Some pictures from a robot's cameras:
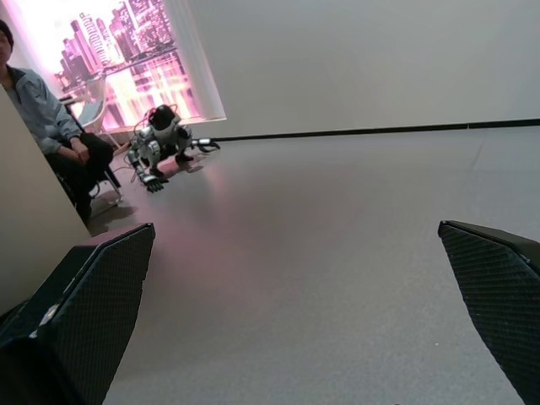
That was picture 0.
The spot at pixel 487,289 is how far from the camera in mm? Its depth is about 88 mm.
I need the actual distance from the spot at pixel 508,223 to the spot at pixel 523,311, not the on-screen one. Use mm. It's about 1090 mm.
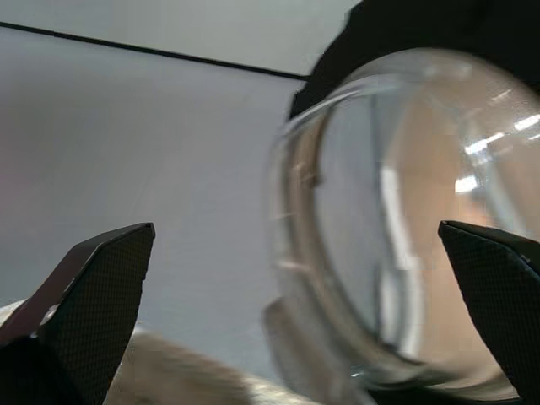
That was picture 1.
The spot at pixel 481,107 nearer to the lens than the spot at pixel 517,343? no
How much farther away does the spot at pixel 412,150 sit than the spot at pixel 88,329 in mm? I'd say 182 mm.
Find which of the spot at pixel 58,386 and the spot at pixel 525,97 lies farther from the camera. The spot at pixel 525,97 sits farther back.
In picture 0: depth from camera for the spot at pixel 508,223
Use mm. Estimated at 956 mm.
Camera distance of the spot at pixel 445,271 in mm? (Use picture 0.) Somewhere near 867 mm.
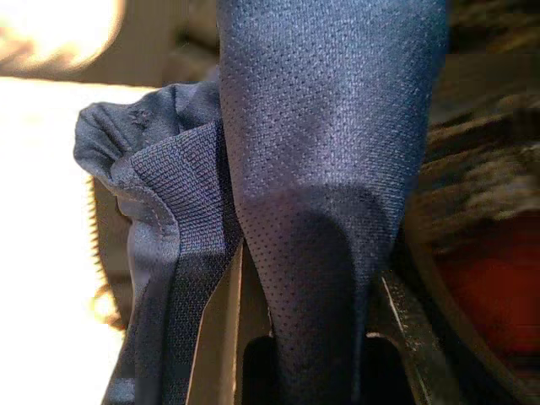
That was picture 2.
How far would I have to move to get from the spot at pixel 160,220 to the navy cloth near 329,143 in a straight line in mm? Just about 67 mm.
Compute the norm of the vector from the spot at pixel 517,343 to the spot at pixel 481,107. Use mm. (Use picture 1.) Around 173 mm.
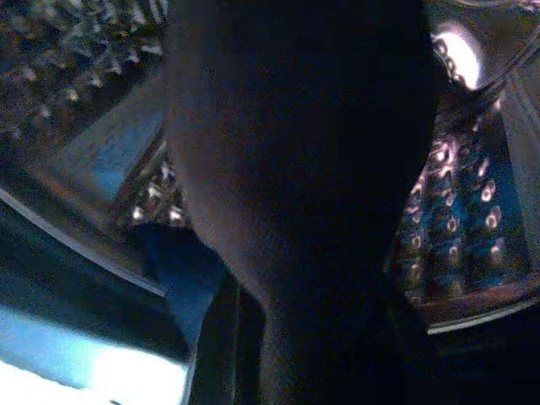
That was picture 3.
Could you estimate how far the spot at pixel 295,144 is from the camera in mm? I'd say 70 mm.
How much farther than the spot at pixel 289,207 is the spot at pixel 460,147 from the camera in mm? Approximately 303 mm.
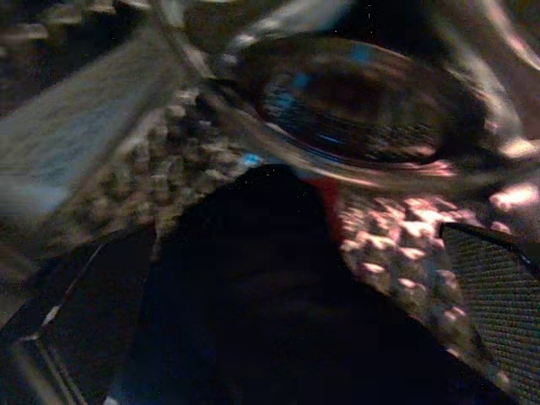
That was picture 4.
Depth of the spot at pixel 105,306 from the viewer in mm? 76 mm or so.
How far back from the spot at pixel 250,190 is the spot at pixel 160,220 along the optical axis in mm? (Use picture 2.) 35 mm.
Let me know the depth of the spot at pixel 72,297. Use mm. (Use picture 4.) Depth: 66 mm.
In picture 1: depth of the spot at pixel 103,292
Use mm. 76 mm.
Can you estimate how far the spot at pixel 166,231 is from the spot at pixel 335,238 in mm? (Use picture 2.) Close to 63 mm.
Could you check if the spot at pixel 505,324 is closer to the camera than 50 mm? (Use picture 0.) no
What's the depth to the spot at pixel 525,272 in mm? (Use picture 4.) Around 71 mm.
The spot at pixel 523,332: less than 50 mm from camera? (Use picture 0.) no
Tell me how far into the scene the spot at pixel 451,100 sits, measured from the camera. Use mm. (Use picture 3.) I'd estimate 396 mm.
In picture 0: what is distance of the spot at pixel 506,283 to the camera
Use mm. That's 80 mm.
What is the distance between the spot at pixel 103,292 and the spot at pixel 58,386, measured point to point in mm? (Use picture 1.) Straight line: 20 mm.
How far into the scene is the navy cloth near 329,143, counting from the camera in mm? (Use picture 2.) About 74 mm from the camera.
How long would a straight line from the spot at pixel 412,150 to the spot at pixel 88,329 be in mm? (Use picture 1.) I get 243 mm.
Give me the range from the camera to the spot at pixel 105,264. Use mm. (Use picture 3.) Maybe 232 mm.
